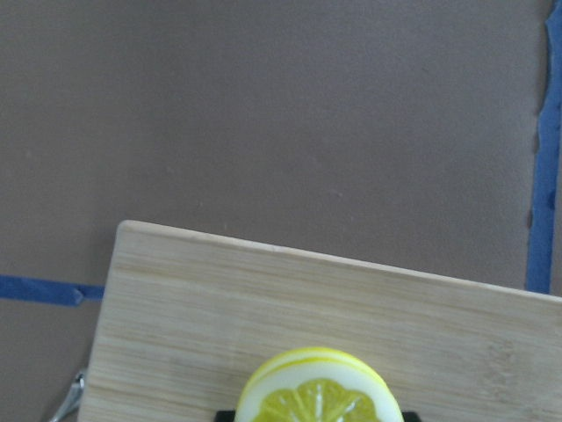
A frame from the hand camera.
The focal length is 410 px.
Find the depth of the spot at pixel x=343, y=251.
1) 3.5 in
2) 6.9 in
2
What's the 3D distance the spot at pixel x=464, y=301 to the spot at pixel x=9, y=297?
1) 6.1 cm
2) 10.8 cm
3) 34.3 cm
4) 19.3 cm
4
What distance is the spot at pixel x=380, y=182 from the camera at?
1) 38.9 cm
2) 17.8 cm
2
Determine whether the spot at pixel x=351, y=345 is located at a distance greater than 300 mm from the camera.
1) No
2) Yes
1
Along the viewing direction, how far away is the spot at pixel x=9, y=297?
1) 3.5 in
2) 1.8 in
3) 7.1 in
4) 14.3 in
3
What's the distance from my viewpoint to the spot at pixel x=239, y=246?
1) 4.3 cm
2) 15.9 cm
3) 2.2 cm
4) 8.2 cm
2
